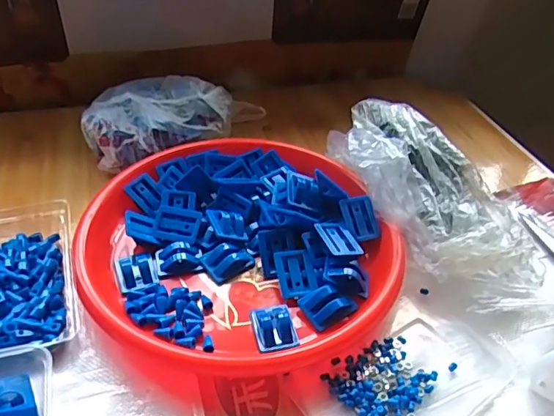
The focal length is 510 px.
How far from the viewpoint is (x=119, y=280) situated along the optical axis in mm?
461

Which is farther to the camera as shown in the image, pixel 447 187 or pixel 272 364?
pixel 447 187

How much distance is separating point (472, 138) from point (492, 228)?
0.288 m

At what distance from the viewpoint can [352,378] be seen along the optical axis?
1.310 feet

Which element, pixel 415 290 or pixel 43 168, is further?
pixel 43 168

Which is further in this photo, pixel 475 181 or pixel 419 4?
pixel 419 4

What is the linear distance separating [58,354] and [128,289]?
3.03 inches

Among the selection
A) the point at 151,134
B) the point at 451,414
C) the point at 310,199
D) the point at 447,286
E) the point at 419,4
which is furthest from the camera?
the point at 419,4

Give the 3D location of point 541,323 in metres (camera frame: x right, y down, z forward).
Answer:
(0.240, 0.105, 0.463)

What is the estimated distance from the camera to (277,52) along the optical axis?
77.5cm

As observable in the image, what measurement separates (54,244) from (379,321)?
0.308 m

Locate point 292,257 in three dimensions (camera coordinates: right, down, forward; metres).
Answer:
(0.014, 0.046, 0.478)

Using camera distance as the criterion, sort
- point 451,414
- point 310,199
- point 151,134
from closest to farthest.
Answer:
point 451,414, point 310,199, point 151,134

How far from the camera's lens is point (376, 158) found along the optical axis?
17.85 inches

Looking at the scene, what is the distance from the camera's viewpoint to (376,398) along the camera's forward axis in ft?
1.264

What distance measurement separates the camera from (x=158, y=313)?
436 mm

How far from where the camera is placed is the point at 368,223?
20.03 inches

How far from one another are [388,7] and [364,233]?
0.431 metres

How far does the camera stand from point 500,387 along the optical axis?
1.315 ft

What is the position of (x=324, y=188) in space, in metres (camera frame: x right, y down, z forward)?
(0.049, -0.020, 0.517)

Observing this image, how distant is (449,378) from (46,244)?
0.380 m

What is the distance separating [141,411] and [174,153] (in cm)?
28.9

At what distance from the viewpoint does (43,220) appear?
523mm
